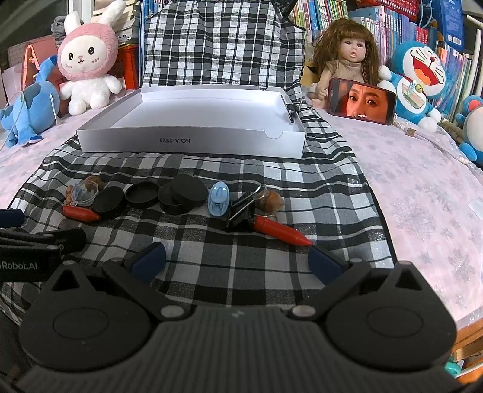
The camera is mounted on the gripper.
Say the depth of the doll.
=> About 0.390 meters.
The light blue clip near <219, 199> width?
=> I'd say 0.019 meters.
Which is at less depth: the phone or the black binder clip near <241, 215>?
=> That would be the black binder clip.
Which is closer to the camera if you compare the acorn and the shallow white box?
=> The nearer one is the acorn.
